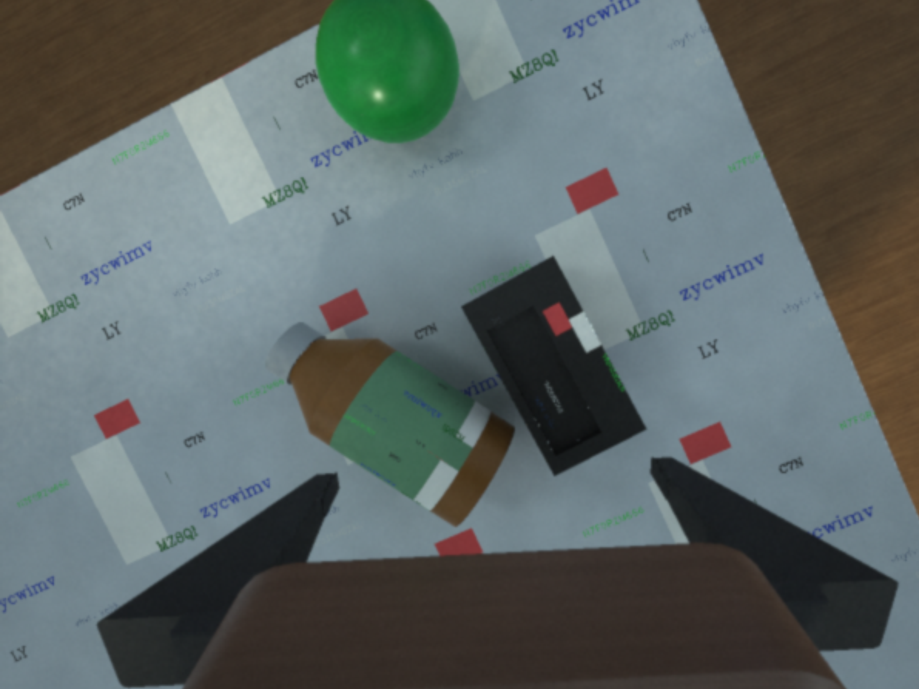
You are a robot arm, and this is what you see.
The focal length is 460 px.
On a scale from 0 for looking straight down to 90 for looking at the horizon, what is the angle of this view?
~9 deg
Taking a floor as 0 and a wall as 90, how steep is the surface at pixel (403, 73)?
~37 deg
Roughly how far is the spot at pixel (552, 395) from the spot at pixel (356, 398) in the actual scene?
~8.9 centimeters
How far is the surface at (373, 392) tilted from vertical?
~62 deg
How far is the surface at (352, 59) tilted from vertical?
~66 deg
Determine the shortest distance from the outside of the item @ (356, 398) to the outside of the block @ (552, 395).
~0.9 centimeters
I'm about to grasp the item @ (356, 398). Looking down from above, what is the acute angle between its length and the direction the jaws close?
~35 deg
